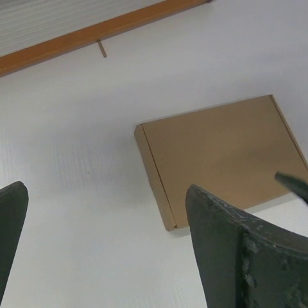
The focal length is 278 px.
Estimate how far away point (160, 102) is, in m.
0.393
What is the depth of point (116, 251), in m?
0.323
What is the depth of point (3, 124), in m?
0.356
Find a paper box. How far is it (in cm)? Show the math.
Location: (224, 151)
Opposite edges: (148, 179), (293, 136)
Size in the image = √((293 - 148)² + (179 - 136)²) = 151 px
Actual size ≈ 20.3 cm
Depth = focal length × actual size / size in the image = 278 × 20.3 / 151 = 37.4 cm
